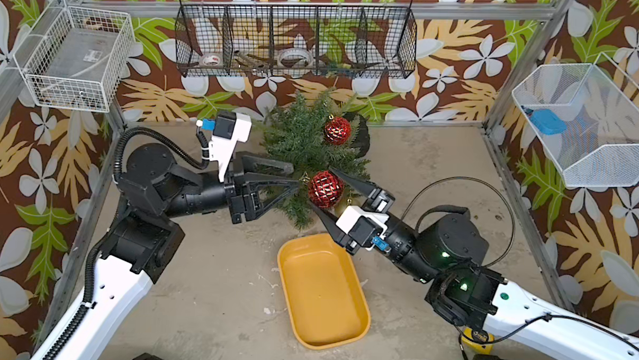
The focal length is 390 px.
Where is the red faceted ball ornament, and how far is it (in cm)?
(337, 131), 72.5 cm
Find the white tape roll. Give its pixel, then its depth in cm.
(291, 55), 100.7 cm
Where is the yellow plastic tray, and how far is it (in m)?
(312, 269), 0.916 m
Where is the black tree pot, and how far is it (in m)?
(362, 138), 1.115 m
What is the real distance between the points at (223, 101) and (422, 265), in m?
0.85
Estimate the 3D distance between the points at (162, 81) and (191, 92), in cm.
9.1
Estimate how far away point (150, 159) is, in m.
0.47
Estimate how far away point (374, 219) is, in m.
0.49
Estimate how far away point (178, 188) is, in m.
0.50
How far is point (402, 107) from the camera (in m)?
1.23
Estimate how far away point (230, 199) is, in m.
0.51
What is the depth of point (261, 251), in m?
0.96
